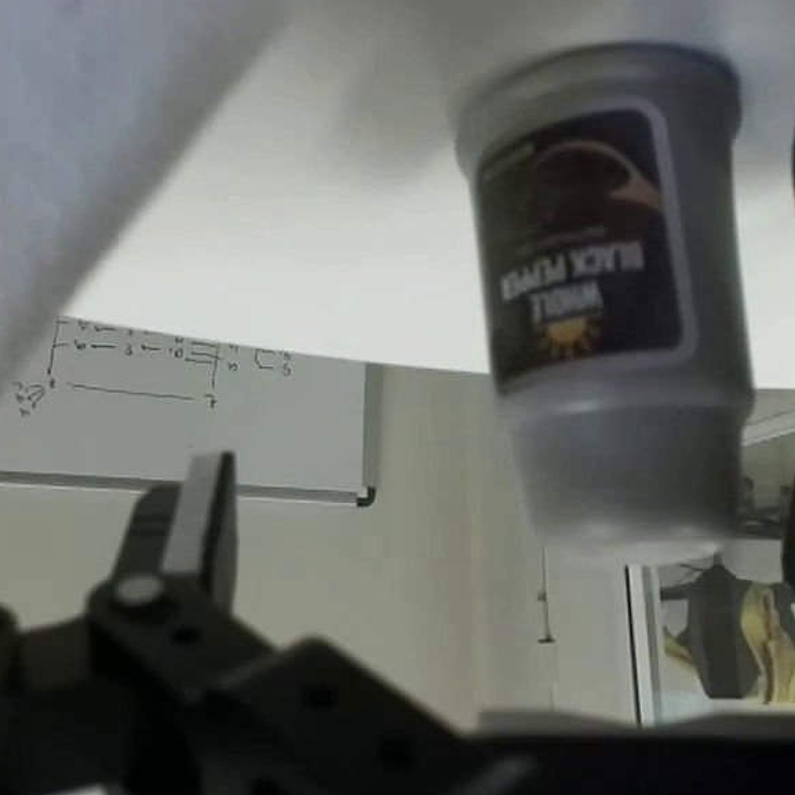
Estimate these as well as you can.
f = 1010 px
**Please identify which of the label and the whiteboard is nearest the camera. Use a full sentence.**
The label and the whiteboard differ in depth, and the closer of them is the label.

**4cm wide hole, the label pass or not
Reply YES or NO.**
YES

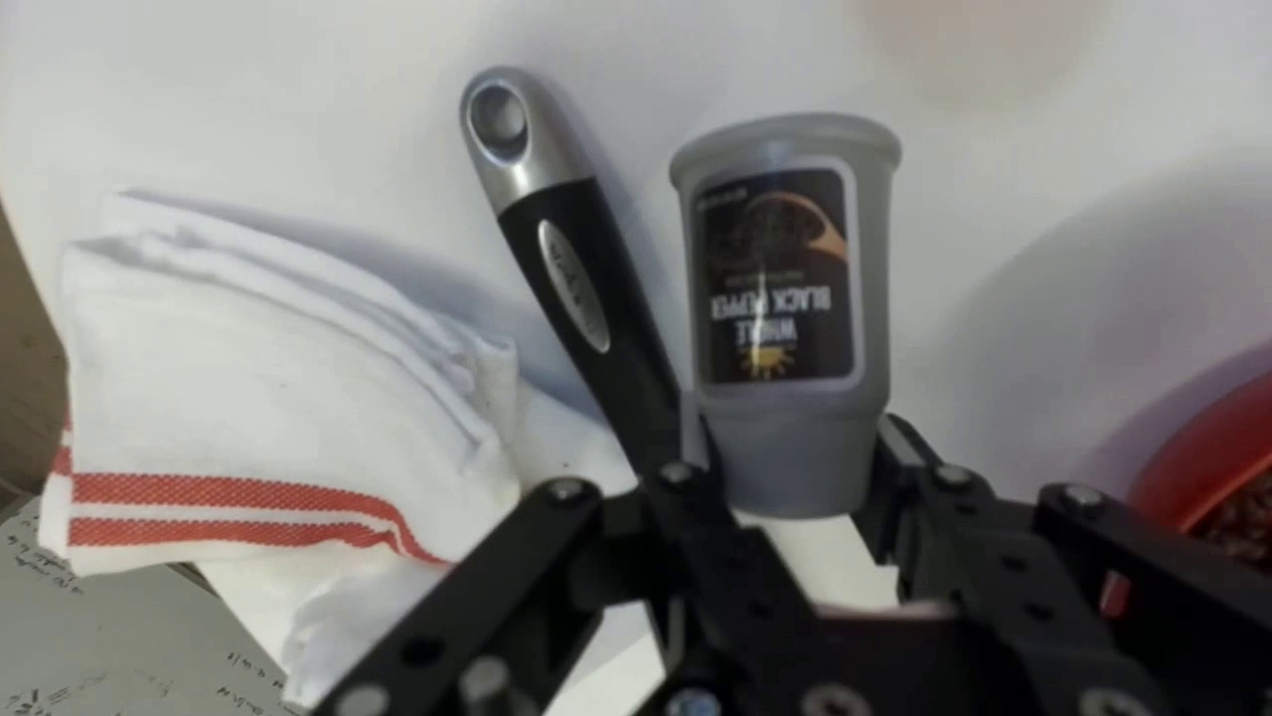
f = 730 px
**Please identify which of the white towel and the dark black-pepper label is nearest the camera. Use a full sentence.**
The white towel and the dark black-pepper label differ in depth, and the closer of them is the dark black-pepper label.

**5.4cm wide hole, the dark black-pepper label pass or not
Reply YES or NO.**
YES

